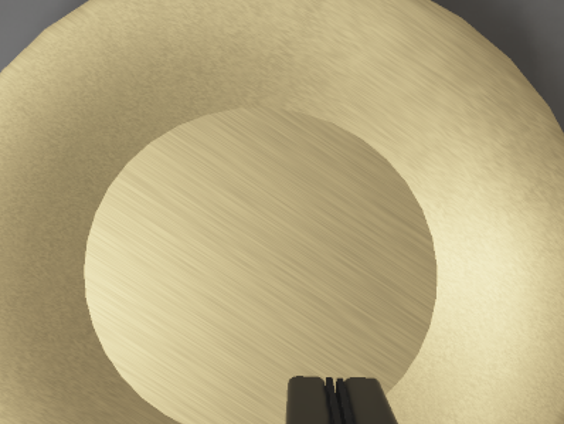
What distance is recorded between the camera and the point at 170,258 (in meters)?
0.213

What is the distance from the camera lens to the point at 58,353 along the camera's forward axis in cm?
21.6

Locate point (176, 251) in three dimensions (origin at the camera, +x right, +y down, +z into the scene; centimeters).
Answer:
(-3.2, 1.2, 21.2)

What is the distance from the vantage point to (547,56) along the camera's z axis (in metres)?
0.201

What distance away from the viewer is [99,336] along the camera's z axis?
220 mm

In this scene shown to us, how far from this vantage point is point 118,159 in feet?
0.668

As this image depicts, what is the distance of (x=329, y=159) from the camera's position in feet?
0.672

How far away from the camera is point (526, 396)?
0.211 metres

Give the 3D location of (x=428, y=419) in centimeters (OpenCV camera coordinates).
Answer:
(4.4, 6.3, 22.1)

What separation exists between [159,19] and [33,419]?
126 mm

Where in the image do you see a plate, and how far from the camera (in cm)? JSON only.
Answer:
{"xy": [260, 240], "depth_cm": 21.1}

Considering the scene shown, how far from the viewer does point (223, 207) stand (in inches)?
8.22
